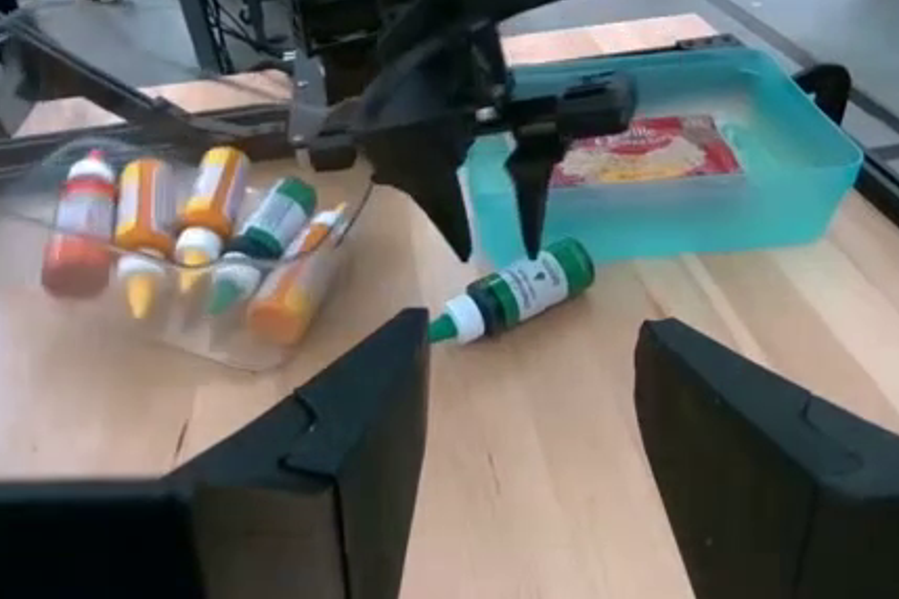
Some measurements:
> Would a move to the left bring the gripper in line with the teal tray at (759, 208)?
nope
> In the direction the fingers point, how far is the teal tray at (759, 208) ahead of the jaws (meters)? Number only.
0.322
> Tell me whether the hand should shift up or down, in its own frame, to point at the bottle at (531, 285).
down
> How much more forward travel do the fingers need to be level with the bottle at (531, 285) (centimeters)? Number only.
27.6
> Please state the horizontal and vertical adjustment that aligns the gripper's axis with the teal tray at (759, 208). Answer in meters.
0.173 right and 0.091 down
